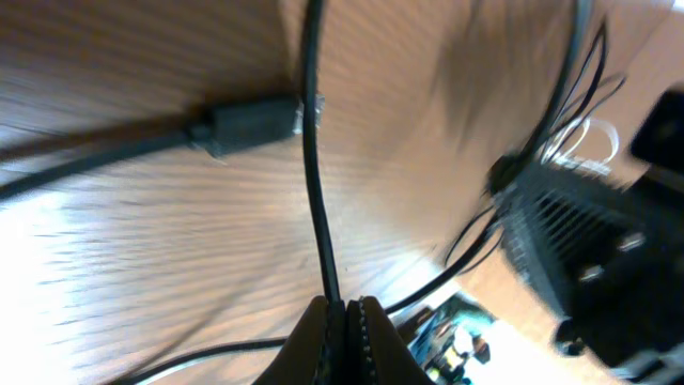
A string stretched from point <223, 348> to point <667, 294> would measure 0.20 meters.
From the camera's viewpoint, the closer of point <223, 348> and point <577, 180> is point <577, 180>.
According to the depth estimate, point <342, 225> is 0.19 meters from the camera.
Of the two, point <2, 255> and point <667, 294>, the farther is point <667, 294>.
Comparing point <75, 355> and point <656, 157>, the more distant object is point <656, 157>.
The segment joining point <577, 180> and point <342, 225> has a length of 0.11 meters.
